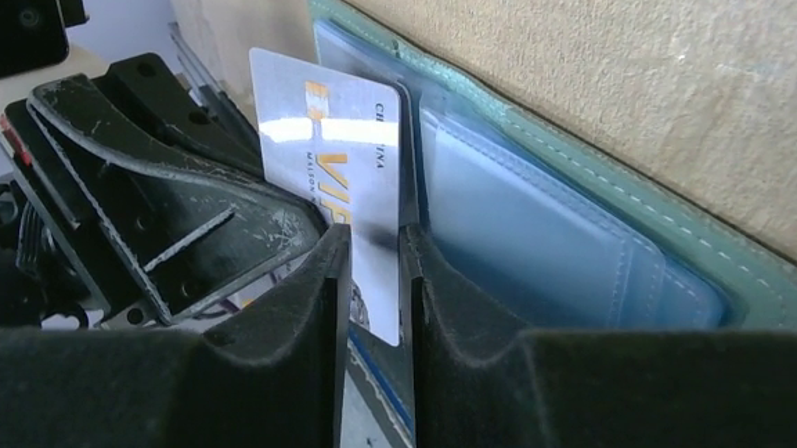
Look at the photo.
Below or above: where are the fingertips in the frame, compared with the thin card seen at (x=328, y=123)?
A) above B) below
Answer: B
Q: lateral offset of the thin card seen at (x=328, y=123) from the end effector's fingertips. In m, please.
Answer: 0.012m left
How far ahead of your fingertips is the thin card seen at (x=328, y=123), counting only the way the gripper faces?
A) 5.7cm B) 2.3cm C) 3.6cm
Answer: B
